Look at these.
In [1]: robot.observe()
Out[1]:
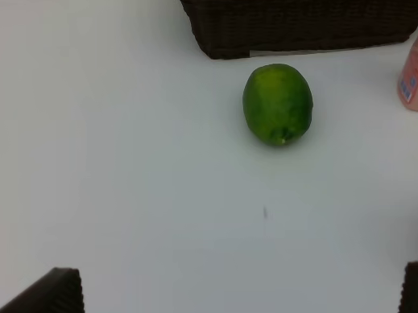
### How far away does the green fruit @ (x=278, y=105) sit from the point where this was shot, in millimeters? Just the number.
417

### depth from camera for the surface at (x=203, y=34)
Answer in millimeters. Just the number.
487

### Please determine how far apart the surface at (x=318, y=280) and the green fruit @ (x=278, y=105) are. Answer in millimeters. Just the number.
148

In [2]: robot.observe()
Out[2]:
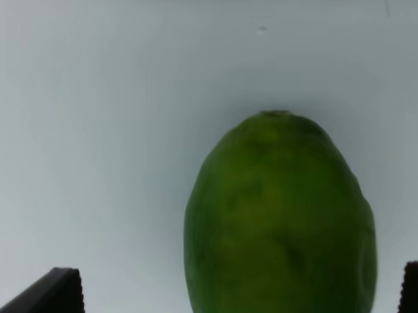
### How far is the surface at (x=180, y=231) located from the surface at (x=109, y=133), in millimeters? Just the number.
42

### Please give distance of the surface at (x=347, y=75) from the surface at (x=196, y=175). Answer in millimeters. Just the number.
63

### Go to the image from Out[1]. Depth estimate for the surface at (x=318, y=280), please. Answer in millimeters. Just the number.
368

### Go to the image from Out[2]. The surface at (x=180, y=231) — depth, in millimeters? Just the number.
171

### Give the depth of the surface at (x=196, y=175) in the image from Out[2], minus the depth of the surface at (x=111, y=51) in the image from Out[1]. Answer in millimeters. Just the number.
-377

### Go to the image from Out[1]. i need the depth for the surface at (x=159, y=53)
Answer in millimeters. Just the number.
542

